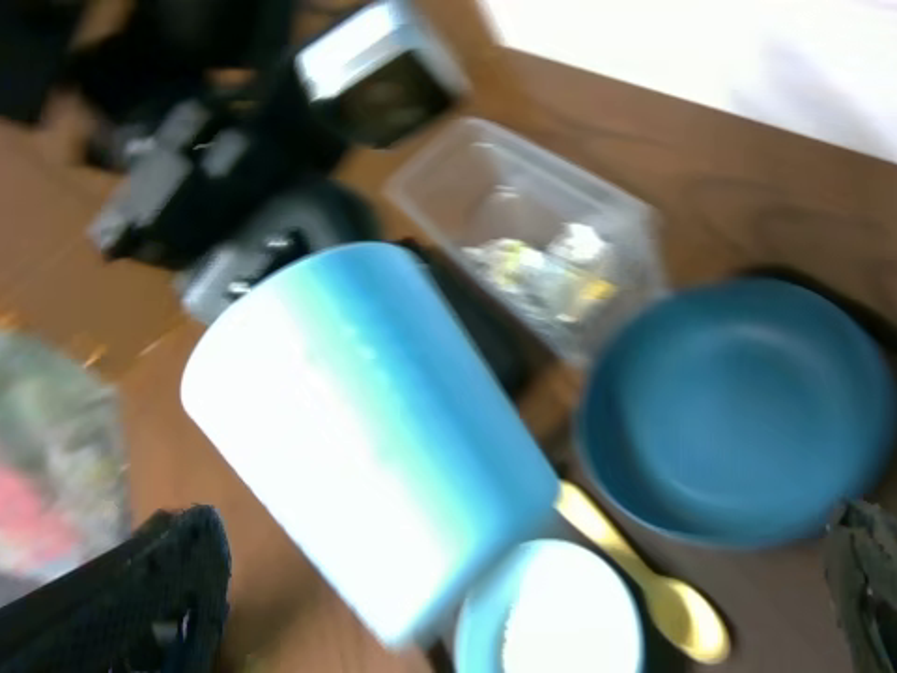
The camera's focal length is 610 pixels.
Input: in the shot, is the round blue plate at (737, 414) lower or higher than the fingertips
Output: higher
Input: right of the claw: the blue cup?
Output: no
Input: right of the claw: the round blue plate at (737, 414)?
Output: yes
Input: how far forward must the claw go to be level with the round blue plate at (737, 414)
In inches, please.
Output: around 12.3 inches
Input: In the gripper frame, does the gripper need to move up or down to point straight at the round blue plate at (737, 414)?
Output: down
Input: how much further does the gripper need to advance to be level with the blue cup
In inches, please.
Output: around 1.7 inches
